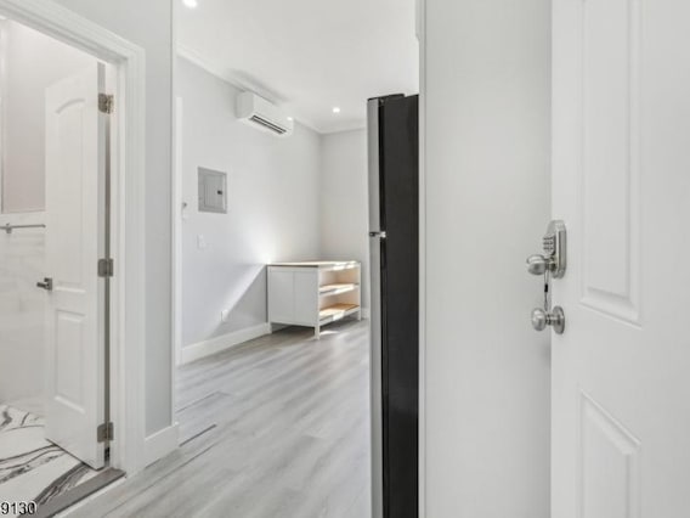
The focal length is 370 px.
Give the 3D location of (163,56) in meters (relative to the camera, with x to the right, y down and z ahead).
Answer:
(-0.91, -1.02, 1.93)

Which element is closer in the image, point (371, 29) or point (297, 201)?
point (371, 29)

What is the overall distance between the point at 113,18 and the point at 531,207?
1.93 metres

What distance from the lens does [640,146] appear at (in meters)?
0.44

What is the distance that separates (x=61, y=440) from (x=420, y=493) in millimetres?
1919

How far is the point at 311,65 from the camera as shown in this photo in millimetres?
3733

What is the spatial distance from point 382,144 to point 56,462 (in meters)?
2.11

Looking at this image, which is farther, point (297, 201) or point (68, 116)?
point (297, 201)

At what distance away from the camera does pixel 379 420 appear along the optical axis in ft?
4.01

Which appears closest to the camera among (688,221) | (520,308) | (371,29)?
(688,221)

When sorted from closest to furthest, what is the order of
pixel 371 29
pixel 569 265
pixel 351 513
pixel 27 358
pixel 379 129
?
pixel 569 265, pixel 379 129, pixel 351 513, pixel 27 358, pixel 371 29

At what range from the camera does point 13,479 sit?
172 centimetres

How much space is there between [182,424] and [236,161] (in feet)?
9.27

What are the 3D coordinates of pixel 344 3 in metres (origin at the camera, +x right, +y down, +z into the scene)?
(0.00, -1.88, 2.75)

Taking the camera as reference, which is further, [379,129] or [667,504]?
[379,129]

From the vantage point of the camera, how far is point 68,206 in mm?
1905

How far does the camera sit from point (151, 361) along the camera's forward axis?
6.10 feet

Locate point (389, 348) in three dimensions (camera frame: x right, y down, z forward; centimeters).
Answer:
(15, 29, 121)

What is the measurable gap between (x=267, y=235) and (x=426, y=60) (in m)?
3.87

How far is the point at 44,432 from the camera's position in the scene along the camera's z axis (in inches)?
84.5

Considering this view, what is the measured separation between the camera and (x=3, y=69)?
101 inches

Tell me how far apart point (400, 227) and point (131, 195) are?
1303 mm

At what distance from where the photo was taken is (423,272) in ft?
3.45
